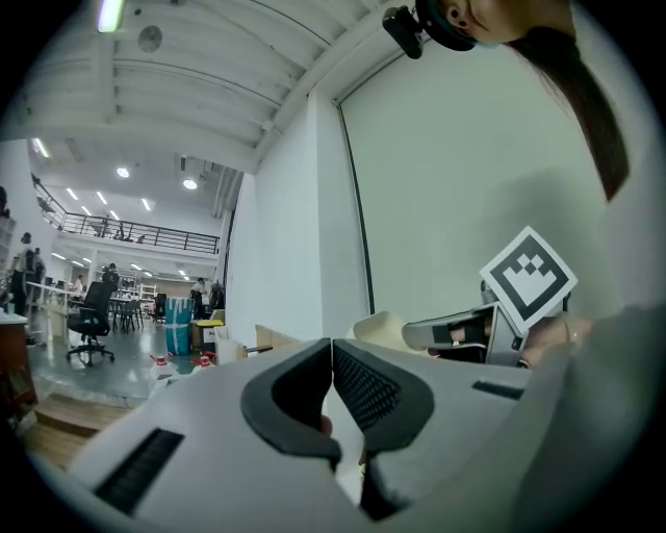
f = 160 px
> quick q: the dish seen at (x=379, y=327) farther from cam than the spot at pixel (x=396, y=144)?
no
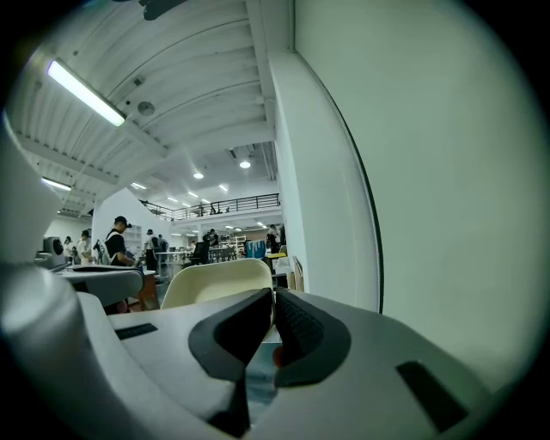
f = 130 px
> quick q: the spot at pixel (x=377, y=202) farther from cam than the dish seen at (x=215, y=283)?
yes
